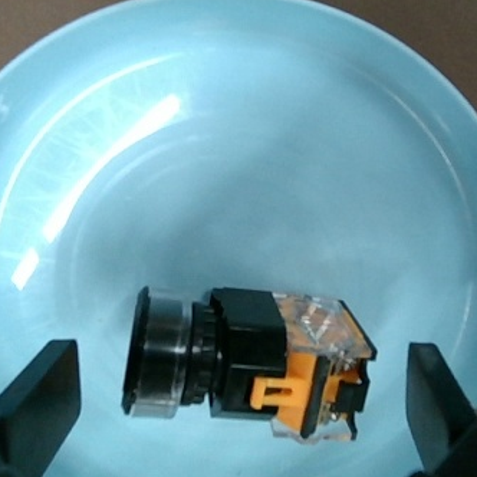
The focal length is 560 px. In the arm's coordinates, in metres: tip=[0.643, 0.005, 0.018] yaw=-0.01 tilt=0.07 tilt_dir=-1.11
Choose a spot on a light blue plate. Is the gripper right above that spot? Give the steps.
Light blue plate: pixel (191, 141)
Going straight down, the gripper lands at: (242, 373)
Error right in the picture ≈ -0.014 m
Error up in the picture ≈ 0.067 m
Picture right, in the arm's axes = (cos(yaw), sin(yaw)) = (cos(-0.01), sin(-0.01)) = (1.000, -0.010)
Picture up, in the arm's axes = (-sin(yaw), cos(yaw)) = (0.010, 1.000)
Move = error right × picture right + error up × picture up = -0.014 × (1.000, -0.010) + 0.067 × (0.010, 1.000) = (-0.013, 0.067) m
Goal = tip + move = (0.643, 0.005) + (-0.013, 0.067) = (0.630, 0.072) m
Distance to move = √((-0.013)² + 0.067²) = 0.068 m
Lined up (within 0.02 m)? 0.068 ≥ 0.02, so no
